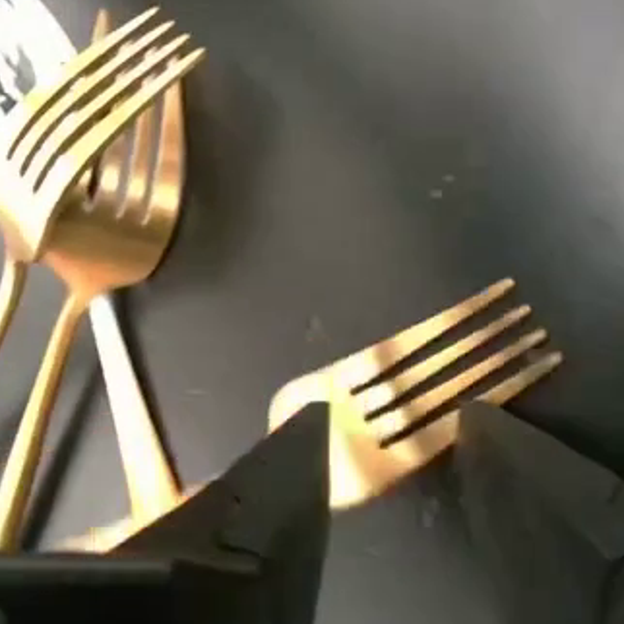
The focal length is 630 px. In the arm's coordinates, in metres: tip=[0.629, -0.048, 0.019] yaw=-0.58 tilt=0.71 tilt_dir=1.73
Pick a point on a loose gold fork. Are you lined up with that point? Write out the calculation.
Loose gold fork: at (440, 367)
Spot straight below the gripper: (416, 425)
Error right in the picture ≈ 0.005 m
Error up in the picture ≈ 0.011 m
Picture right, in the arm's axes = (cos(yaw), sin(yaw)) = (cos(-0.58), sin(-0.58)) = (0.836, -0.548)
Picture up, in the arm's axes = (-sin(yaw), cos(yaw)) = (0.548, 0.836)
Move = error right · picture right + error up · picture up = 0.005 · (0.836, -0.548) + 0.011 · (0.548, 0.836) = (0.010, 0.006) m
New position = tip + move = (0.629, -0.048) + (0.010, 0.006) = (0.639, -0.042) m
Length of the move = √(0.010² + 0.006²) = 0.012 m
Lined up (within 0.02 m)? 0.012 < 0.02, so yes
